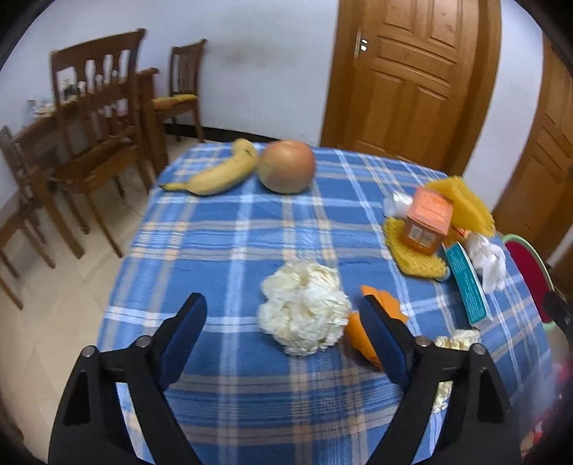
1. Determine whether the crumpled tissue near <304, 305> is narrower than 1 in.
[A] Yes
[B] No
[B]
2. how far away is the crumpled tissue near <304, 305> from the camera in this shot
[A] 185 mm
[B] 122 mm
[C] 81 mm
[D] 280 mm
[B]
